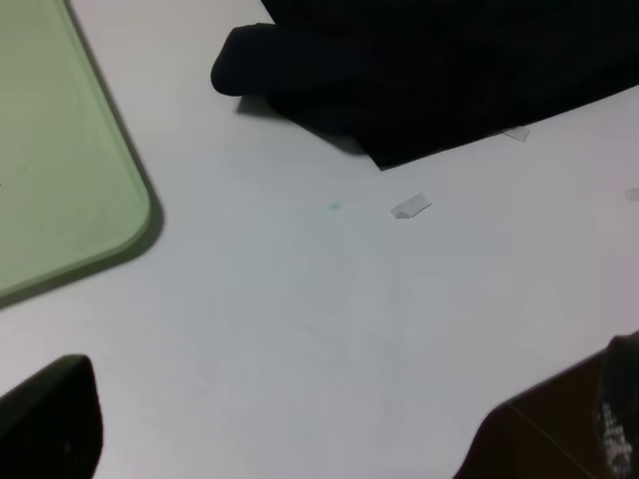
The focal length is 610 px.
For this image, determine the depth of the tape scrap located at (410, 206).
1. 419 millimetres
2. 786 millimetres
1.
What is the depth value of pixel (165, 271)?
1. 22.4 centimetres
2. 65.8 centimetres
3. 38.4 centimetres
3.
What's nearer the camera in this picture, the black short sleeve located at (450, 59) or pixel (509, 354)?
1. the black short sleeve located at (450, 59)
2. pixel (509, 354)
2.
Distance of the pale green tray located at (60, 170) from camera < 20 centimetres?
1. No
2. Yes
1.
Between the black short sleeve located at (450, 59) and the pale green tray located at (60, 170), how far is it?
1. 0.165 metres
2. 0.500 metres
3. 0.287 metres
3.
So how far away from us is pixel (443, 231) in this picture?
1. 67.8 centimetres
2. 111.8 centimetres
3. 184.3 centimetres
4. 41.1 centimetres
4.
